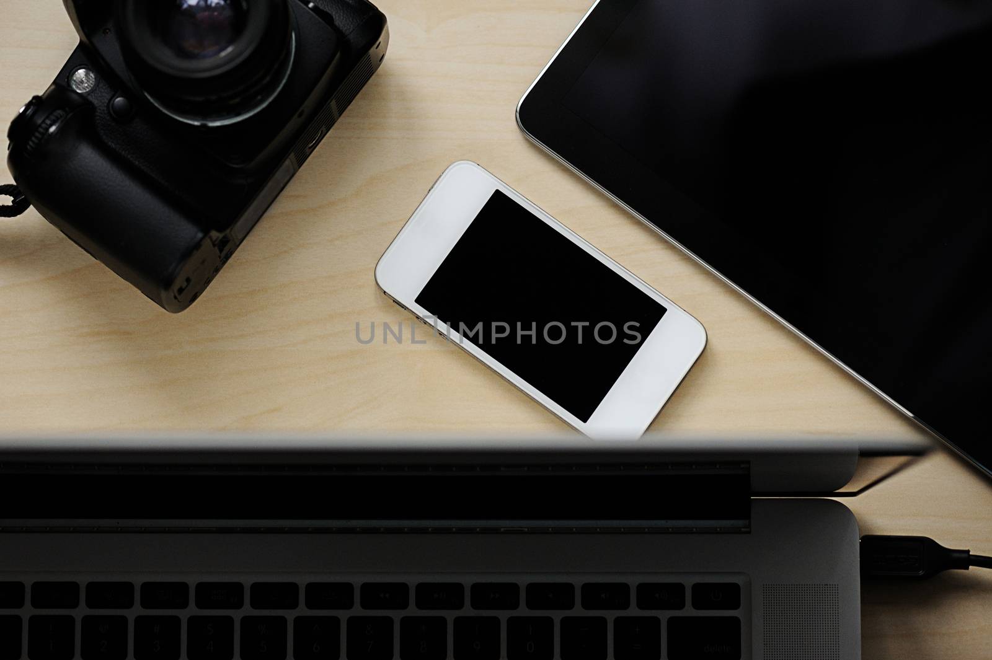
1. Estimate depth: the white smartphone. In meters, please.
0.547m.
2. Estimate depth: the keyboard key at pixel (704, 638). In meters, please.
0.490m.
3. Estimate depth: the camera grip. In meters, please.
0.504m.
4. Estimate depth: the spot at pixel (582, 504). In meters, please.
0.495m.
